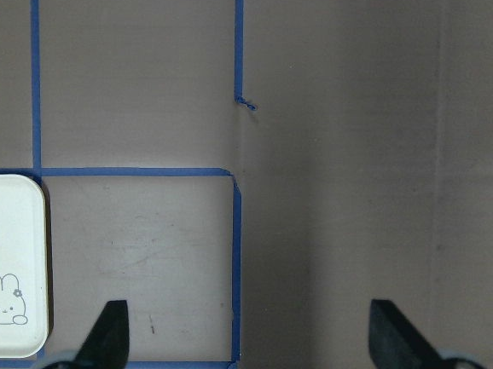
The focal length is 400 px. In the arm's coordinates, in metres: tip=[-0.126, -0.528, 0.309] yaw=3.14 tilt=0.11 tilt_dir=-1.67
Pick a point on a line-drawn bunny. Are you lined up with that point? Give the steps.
Line-drawn bunny: at (2, 302)
Going straight down, the gripper lands at: (232, 212)
Error right in the picture ≈ -0.283 m
Error up in the picture ≈ -0.104 m
Picture right, in the arm's axes = (cos(yaw), sin(yaw)) = (cos(3.14), sin(3.14)) = (-1.000, 0.002)
Picture up, in the arm's axes = (-sin(yaw), cos(yaw)) = (-0.002, -1.000)
Move = error right * picture right + error up * picture up = -0.283 * (-1.000, 0.002) + (-0.104) * (-0.002, -1.000) = (0.283, 0.103) m
Goal = tip + move = (-0.126, -0.528) + (0.283, 0.103) = (0.157, -0.425) m
Length of the move = sqrt(0.283^2 + 0.103^2) = 0.301 m
Lined up (within 0.02 m)? 0.301 >= 0.02, so no
